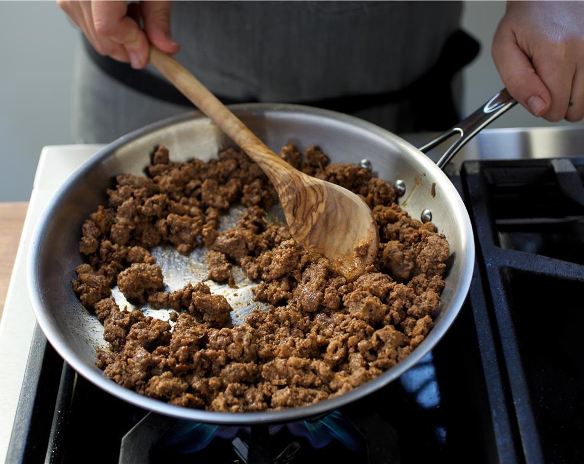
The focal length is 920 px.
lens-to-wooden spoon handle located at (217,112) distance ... 26 inches
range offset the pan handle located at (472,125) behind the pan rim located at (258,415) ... 5 inches
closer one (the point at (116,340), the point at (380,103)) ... The point at (116,340)
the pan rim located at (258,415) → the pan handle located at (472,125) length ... 10 inches
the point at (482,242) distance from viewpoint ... 24 inches
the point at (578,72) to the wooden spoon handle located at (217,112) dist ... 10 inches
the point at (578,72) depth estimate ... 25 inches
